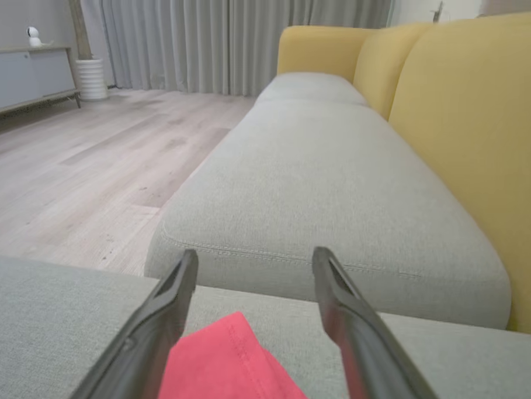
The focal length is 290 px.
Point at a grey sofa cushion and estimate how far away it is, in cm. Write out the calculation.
Location: (313, 179)
Edges: (186, 181), (476, 224)
Apparent span = sqrt((476 - 186)^2 + (224 - 181)^2) = 293 px
Actual span: about 51.4 cm
Depth = focal length * actual span / apparent span = 290 * 51.4 / 293 = 50.9 cm
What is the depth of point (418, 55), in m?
0.963
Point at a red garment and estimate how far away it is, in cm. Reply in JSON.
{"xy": [228, 382], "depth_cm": 18.6}
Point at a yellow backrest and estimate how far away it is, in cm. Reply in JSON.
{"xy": [508, 110], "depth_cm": 48.4}
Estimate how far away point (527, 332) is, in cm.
38.9
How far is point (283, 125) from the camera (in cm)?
84.1
